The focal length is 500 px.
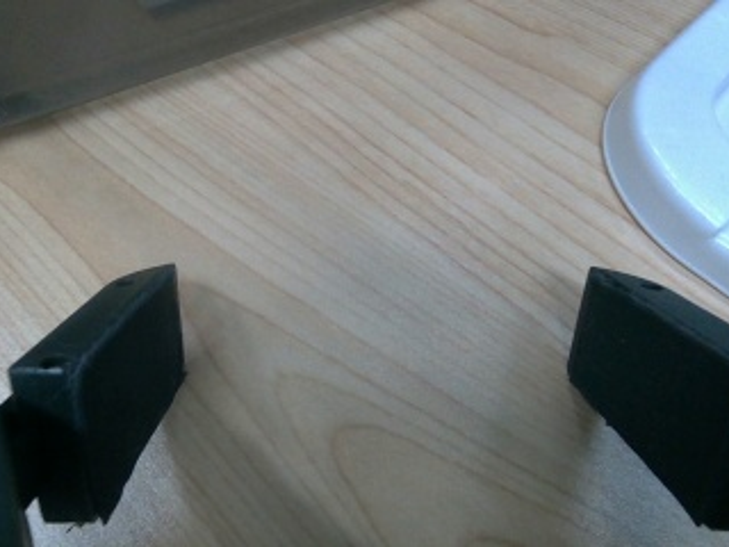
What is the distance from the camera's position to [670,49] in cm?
13.7

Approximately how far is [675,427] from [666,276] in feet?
0.183

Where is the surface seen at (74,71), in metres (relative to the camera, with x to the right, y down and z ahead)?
(-0.079, -0.055, 0.128)

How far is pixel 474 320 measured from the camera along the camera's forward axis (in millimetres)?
108

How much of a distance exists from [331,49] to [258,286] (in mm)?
80

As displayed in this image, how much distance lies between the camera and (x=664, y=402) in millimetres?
73

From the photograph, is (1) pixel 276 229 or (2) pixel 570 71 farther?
(2) pixel 570 71

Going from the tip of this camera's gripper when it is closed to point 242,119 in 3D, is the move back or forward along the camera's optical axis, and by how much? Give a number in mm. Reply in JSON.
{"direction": "forward", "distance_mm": 18}

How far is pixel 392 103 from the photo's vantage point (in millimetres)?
137

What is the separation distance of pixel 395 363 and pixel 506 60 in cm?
9.9

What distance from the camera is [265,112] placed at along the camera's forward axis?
133mm

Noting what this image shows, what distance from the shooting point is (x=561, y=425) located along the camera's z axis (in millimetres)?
99

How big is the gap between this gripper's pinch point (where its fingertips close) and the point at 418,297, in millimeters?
12

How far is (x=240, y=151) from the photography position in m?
0.126

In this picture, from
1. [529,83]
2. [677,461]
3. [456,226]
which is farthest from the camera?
[529,83]

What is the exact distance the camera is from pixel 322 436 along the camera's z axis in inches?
3.74

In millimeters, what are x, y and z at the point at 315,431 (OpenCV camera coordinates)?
(-10, 31, 95)

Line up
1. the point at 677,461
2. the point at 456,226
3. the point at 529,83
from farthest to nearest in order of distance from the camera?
1. the point at 529,83
2. the point at 456,226
3. the point at 677,461

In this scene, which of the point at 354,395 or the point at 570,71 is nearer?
the point at 354,395

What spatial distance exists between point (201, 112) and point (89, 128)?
0.030m

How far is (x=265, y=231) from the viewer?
0.378 ft

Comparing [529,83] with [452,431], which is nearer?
[452,431]

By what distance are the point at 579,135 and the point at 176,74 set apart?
113 millimetres

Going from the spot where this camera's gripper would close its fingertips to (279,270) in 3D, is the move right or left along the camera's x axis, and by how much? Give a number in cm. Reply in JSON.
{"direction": "left", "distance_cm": 2.0}

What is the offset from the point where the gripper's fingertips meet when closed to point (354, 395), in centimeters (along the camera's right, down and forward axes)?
(-0.2, 1.8, -1.4)

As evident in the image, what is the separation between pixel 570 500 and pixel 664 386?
3.3cm

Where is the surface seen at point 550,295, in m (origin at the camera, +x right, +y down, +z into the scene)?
(0.041, 0.005, 0.112)
